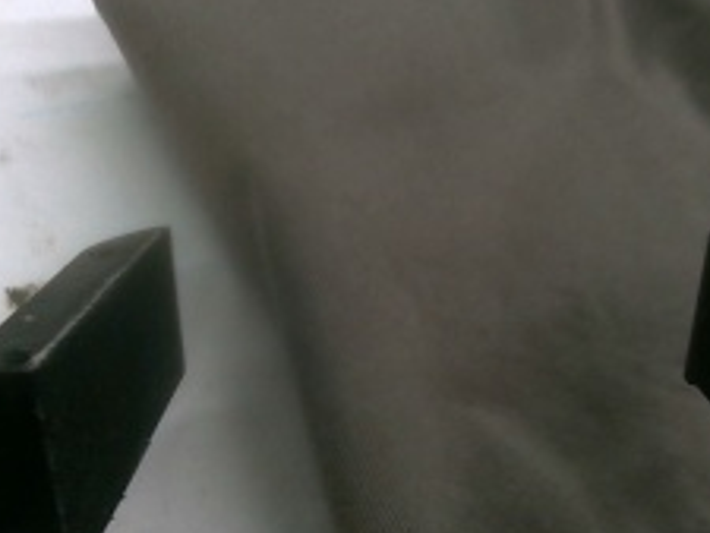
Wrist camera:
(1) Of the spot at column 402, row 134 and the spot at column 522, row 455, which is a longer way from the camera?
Solution: spot at column 402, row 134
(2) Measure the spot at column 402, row 134 to the spot at column 171, row 175, straight line. Give it in centimetres. Number only.
Solution: 4.3
(3) Camera-to-cloth at column 519, row 184 range in centimetres? Number only.
Solution: 13.2
(4) What distance separates the spot at column 541, row 310 from the camera in centimetres? Number only.
Solution: 11.4
(5) distance from the cloth at column 519, row 184 to the spot at column 522, row 455 in centimetres? Number only.
Solution: 5.5
